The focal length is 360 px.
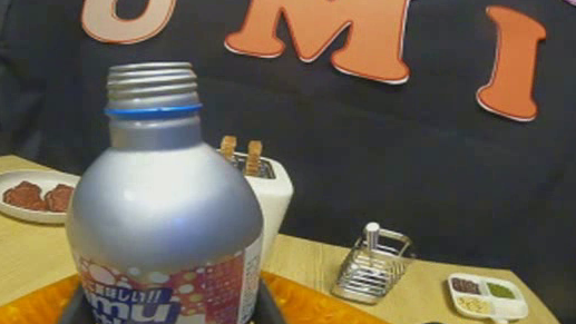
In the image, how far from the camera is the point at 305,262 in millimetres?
575

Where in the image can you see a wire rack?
[371, 267]

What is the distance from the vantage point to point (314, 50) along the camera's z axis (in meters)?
0.737

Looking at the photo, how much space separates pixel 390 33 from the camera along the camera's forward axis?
0.714 m

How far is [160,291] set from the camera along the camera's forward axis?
0.095 m

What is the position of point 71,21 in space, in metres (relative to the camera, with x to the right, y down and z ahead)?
(-0.528, -0.425, 0.752)

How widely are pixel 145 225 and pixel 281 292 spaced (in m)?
0.070

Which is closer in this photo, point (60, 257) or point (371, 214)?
point (60, 257)

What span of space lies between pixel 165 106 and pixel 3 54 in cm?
93.5

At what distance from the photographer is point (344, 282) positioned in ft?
1.575

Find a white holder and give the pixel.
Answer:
(270,194)

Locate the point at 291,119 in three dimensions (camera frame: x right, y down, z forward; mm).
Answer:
(9, -101, 772)

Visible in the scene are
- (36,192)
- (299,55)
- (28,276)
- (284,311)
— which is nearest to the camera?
(284,311)

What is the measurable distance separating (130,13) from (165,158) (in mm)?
830

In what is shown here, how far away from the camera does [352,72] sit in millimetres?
738

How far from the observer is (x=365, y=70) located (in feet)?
2.413

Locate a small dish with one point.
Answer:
(487, 297)

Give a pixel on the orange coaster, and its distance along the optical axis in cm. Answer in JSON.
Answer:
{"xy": [332, 317], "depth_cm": 11.5}

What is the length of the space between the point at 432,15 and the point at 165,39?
61.3cm

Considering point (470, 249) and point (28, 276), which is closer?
point (28, 276)

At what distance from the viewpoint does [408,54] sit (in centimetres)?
72.0
